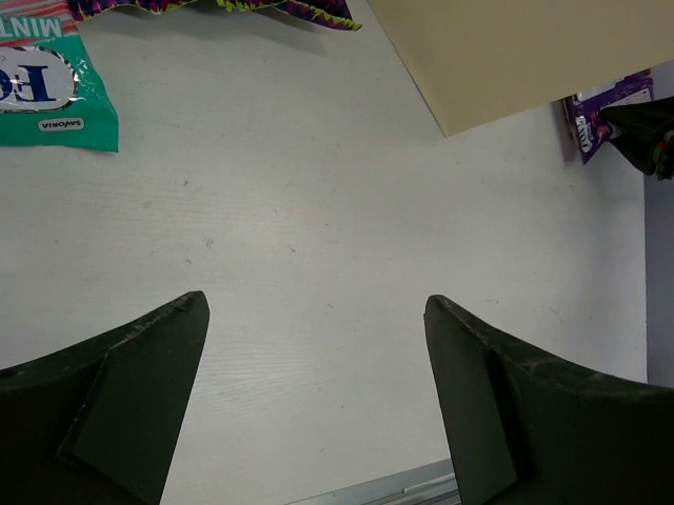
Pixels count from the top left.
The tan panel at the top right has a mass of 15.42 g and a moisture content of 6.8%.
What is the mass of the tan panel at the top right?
The tan panel has a mass of 15.42 g.
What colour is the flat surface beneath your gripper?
The surface is white or pale grey.
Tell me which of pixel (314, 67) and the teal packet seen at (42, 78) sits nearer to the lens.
teal packet seen at (42, 78)
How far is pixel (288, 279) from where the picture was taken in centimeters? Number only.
32.7
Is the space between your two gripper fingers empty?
Yes, there is nothing held between my gripper fingers.
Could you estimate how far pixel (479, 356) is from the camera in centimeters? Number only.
9.4
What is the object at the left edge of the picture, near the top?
A teal packet of mints
